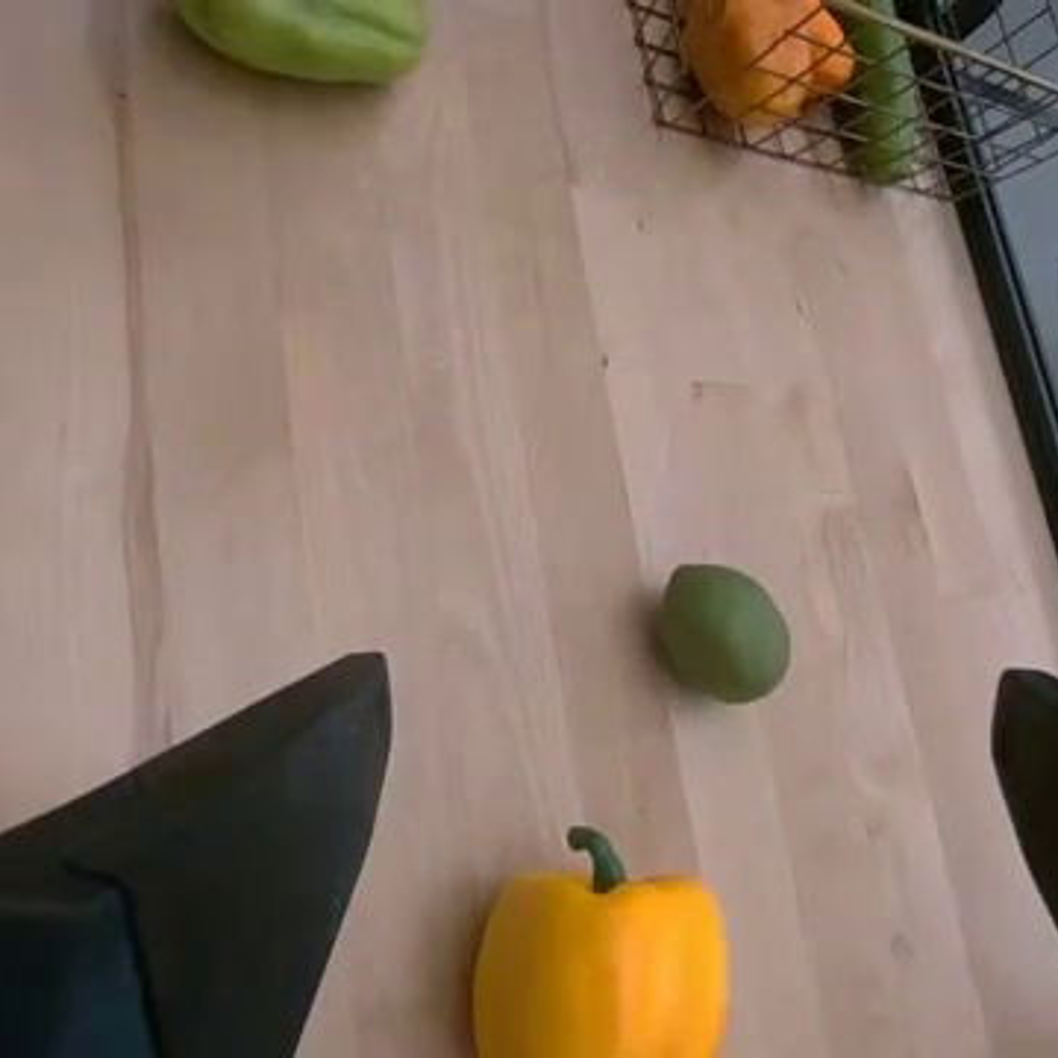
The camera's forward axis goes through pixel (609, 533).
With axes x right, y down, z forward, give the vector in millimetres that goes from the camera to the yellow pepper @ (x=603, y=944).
-4, 120, 277
